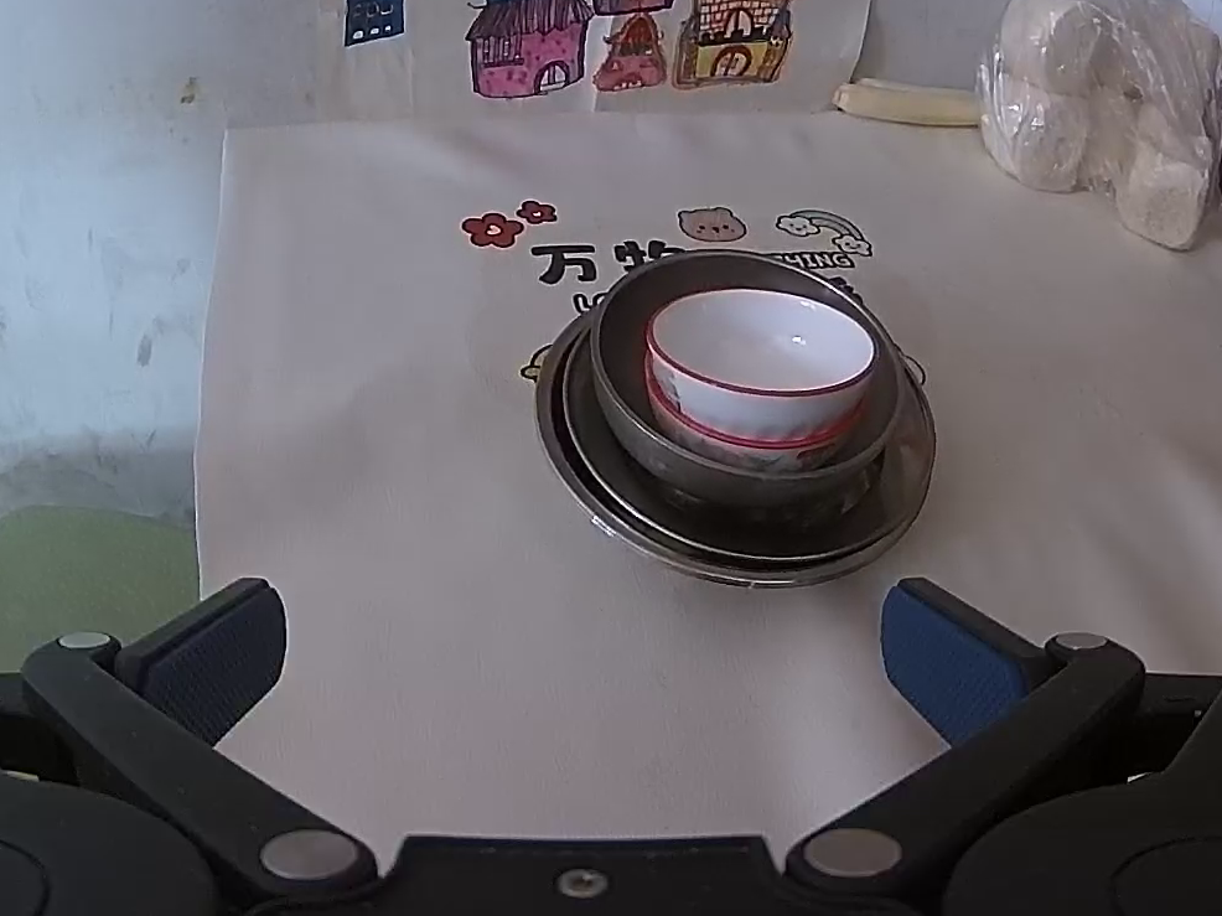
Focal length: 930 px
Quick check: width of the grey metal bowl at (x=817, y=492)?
about 12.3 cm

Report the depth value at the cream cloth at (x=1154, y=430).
about 44.0 cm

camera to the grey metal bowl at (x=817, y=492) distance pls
about 33.3 cm

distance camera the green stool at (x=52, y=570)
about 59.5 cm

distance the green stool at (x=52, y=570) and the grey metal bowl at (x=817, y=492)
about 55.7 cm

